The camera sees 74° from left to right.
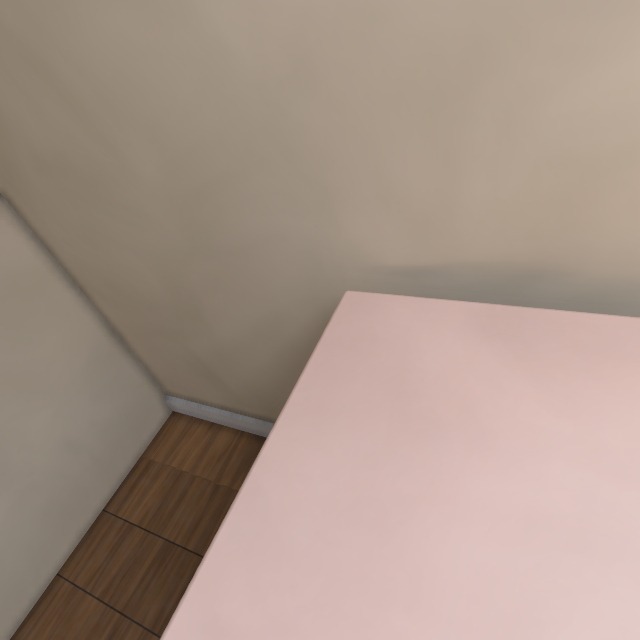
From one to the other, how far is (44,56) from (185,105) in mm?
288

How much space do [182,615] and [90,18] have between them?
839mm

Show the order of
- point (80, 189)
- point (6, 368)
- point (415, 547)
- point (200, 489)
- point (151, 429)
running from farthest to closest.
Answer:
point (151, 429) → point (200, 489) → point (6, 368) → point (80, 189) → point (415, 547)

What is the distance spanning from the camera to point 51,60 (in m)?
0.753

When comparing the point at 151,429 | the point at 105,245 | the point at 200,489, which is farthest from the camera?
the point at 151,429

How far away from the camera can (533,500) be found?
447 millimetres

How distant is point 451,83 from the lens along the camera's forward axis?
53.1 cm

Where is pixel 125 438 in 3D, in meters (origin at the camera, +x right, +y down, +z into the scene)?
(-0.733, 0.446, 1.603)

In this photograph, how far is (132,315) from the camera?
4.461ft

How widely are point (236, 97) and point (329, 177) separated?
18.7cm

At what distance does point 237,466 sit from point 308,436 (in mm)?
1078

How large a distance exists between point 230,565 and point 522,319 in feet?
1.649

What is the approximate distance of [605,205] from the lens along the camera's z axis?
56.3 centimetres

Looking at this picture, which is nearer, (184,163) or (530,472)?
(530,472)

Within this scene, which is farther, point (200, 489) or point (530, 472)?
point (200, 489)

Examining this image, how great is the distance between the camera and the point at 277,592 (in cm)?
44.4

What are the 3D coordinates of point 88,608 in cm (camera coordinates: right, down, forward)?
(-71.4, 89.0, 131.2)

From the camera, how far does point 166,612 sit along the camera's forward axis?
4.100 feet

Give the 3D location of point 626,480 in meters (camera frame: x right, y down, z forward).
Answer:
(0.316, 0.166, 0.439)

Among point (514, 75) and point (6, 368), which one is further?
point (6, 368)

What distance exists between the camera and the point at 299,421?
58.9 cm

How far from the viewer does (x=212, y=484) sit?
1512 millimetres

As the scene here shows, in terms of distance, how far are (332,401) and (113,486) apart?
4.438ft
